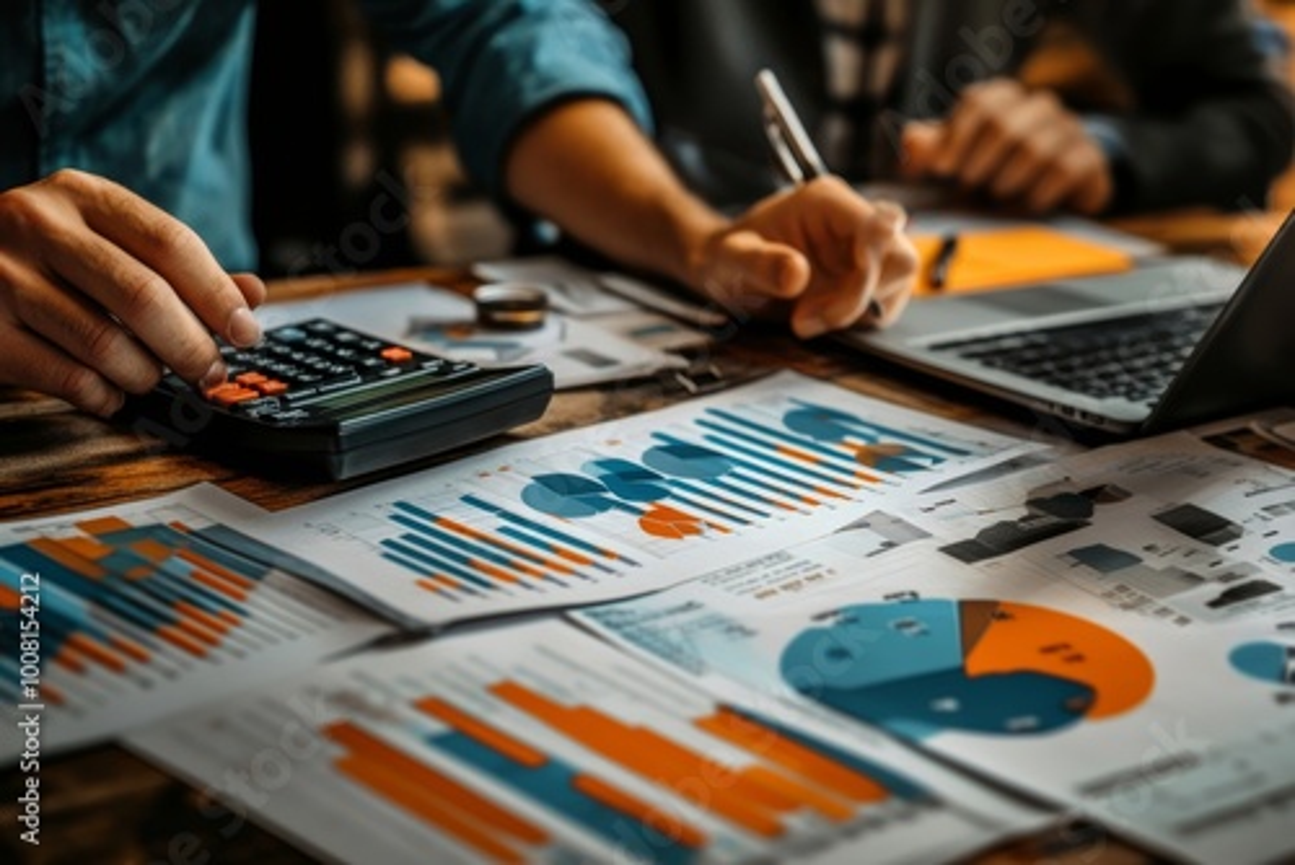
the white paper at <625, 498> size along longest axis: 29.4 centimetres
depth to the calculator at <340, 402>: 93.0 centimetres
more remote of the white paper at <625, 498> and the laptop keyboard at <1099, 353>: The laptop keyboard
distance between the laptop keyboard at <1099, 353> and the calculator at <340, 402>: 35.4 centimetres
